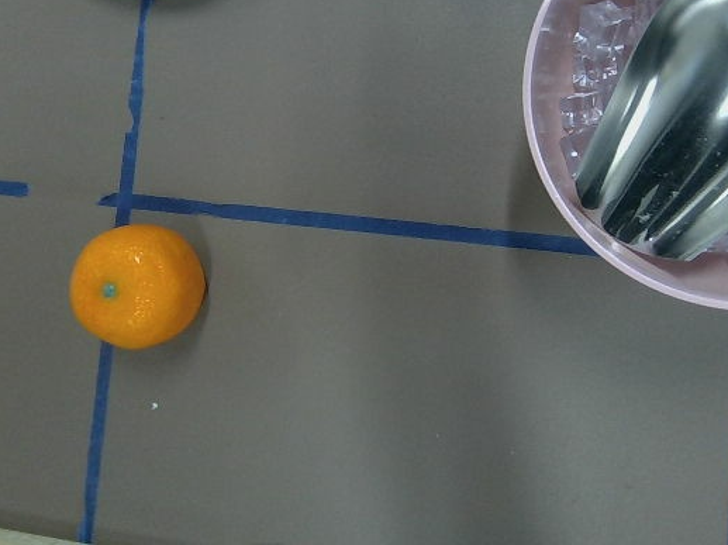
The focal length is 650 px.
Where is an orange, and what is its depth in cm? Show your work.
Location: (138, 283)
Edges: (109, 231), (163, 341)
Span in the image = sqrt((163 - 109)^2 + (341 - 231)^2) = 123 px
Actual span ≈ 7.3 cm
Distance from the camera = focal length * actual span / span in the image = 650 * 7.3 / 123 = 38.6 cm
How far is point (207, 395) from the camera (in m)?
0.42
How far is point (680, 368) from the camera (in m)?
0.38
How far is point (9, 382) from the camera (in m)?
0.44
